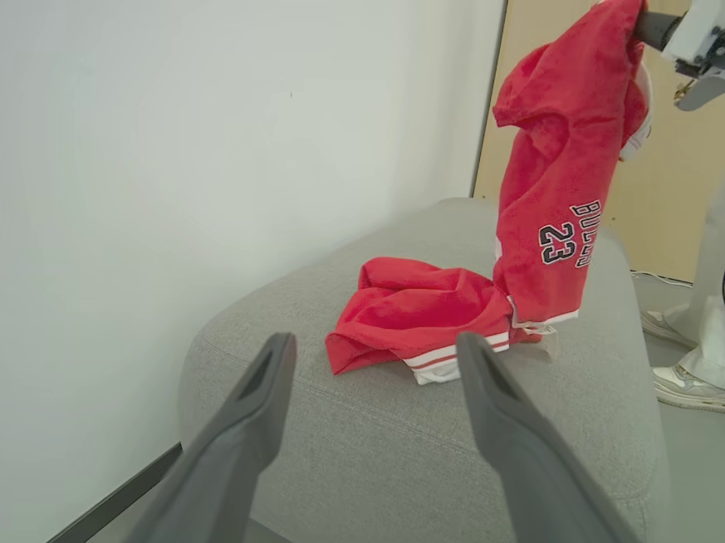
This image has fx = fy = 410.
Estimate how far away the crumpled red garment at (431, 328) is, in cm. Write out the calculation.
Actual size ≈ 11.7 cm
Edge pixels: (425, 383), (438, 266)
Size in the image = √((438 − 425)² + (383 − 266)²) = 118 px
Distance = focal length × actual size / size in the image = 410 × 11.7 / 118 = 40.7 cm
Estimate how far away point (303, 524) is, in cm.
43.1
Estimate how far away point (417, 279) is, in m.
0.42
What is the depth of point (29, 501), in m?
0.47
